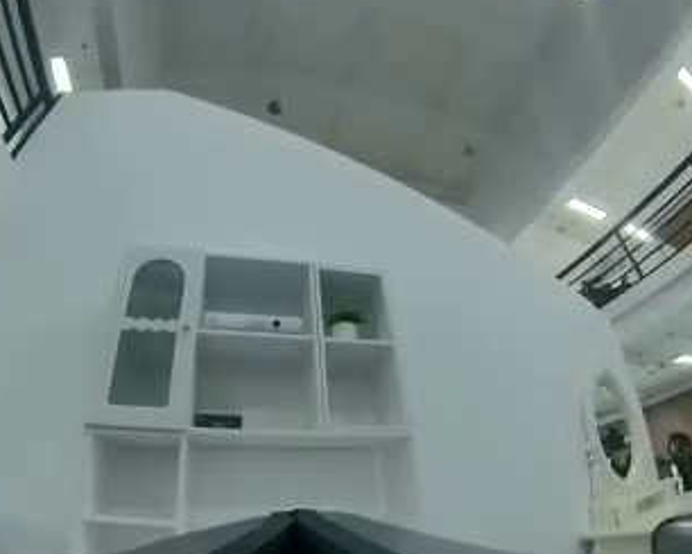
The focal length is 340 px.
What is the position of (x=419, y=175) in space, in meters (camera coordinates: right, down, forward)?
(1.038, -1.430, 4.842)

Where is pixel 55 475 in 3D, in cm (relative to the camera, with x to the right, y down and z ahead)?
(-91.3, 61.2, 72.0)

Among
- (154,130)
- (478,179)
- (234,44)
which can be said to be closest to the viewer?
(154,130)

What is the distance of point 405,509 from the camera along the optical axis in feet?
3.11

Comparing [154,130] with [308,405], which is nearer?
[308,405]

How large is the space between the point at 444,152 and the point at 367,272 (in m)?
3.87

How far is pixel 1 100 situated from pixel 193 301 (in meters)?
2.13

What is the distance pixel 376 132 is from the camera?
437.6cm

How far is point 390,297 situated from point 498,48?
12.744 ft

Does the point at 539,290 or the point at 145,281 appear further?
the point at 539,290

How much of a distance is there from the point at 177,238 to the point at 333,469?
118.5 centimetres

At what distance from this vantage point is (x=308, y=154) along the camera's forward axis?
2191mm

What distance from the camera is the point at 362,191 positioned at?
2101 mm

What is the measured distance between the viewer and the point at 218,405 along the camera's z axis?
1075 millimetres

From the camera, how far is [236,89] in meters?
3.83

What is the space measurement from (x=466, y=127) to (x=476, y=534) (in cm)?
451.0

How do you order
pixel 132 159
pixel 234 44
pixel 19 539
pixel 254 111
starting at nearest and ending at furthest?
1. pixel 19 539
2. pixel 132 159
3. pixel 234 44
4. pixel 254 111

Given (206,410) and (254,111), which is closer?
(206,410)

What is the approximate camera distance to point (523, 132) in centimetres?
431.1

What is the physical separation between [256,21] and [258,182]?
2805 millimetres

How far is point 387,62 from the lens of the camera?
12.402 feet

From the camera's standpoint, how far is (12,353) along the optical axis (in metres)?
0.89

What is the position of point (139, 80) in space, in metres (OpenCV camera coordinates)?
(-2.181, -2.303, 3.207)
